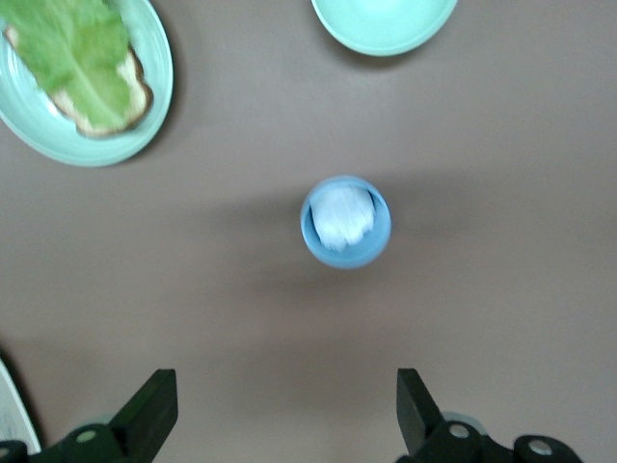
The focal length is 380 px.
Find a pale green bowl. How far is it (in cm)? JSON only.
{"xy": [376, 28], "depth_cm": 36.2}
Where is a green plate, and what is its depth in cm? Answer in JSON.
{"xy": [31, 115], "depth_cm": 40.2}
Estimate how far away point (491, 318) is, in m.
0.46
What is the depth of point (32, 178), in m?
0.43
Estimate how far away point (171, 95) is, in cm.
40.1
